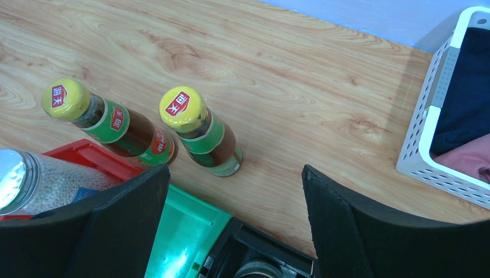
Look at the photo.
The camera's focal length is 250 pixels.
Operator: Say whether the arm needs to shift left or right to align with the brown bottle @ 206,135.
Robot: left
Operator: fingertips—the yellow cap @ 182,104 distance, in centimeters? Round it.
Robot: 6
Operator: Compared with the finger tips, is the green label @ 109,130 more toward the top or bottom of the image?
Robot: top
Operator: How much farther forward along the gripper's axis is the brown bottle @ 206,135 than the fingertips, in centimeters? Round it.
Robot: 5
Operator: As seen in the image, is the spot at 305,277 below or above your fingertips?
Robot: below
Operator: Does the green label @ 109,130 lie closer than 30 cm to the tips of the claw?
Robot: yes
